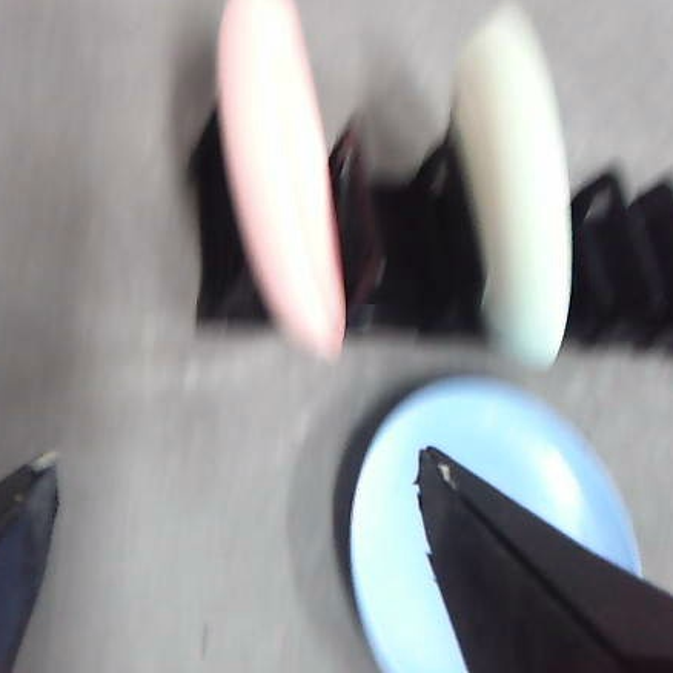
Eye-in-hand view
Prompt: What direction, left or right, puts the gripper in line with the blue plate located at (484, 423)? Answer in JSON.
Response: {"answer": "right"}

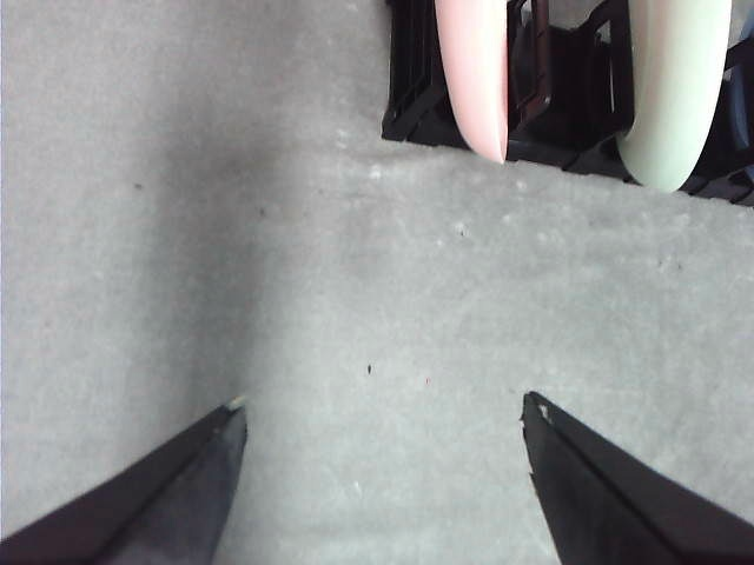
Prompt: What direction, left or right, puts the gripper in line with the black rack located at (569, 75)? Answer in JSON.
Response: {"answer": "right"}

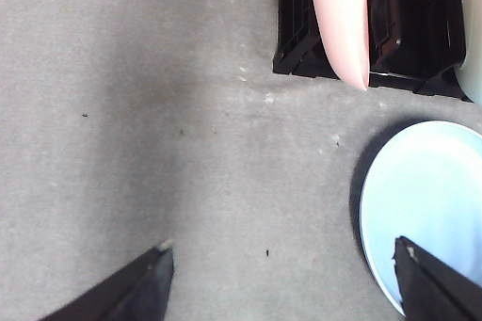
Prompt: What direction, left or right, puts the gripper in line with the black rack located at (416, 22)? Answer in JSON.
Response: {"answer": "right"}

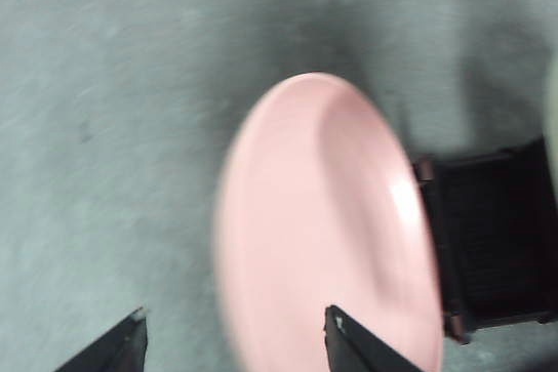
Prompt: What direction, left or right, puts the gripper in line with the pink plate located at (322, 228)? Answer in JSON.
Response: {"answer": "right"}

